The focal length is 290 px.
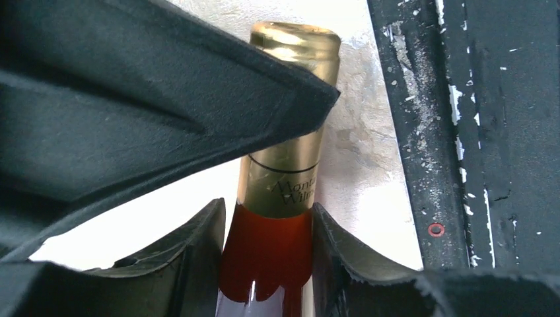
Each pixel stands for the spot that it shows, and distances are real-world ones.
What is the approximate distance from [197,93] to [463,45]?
0.384 feet

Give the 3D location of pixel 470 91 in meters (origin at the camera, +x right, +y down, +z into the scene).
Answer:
(0.085, -0.031, 0.128)

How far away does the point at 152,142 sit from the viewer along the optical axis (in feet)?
0.245

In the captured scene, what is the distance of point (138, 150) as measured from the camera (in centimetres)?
7.5

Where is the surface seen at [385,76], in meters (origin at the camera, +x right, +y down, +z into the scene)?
(0.050, -0.041, 0.140)

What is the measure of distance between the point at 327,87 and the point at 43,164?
7.7cm

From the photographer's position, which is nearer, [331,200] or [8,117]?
[8,117]

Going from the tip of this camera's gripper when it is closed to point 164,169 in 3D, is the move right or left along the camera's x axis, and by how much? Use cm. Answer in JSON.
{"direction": "left", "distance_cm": 2.6}

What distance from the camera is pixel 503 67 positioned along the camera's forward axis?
12.1 centimetres

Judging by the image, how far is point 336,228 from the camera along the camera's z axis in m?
0.103

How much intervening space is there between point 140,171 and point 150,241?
19.1 centimetres

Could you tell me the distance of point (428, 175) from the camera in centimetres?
15.2

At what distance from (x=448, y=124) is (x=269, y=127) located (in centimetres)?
10.4

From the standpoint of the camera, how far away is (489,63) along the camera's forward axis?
122 mm

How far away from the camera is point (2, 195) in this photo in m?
0.071

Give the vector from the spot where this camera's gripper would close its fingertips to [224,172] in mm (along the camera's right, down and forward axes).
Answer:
(-32, -16, 42)

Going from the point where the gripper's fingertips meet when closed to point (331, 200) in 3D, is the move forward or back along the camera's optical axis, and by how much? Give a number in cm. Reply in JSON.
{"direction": "forward", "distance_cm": 2.6}

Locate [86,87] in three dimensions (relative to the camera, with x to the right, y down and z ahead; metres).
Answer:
(-0.045, -0.017, 0.065)

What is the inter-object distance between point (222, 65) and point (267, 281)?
0.285ft

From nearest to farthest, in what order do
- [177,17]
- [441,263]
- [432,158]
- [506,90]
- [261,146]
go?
[177,17]
[261,146]
[506,90]
[432,158]
[441,263]

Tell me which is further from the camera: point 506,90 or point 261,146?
point 506,90

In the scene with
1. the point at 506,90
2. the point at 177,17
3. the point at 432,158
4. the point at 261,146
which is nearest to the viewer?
the point at 177,17

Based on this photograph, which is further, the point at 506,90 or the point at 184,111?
the point at 506,90

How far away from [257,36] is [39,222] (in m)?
0.078

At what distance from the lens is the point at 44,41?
0.060 meters

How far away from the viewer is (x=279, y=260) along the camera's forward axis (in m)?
0.115

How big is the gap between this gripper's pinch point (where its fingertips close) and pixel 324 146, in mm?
46
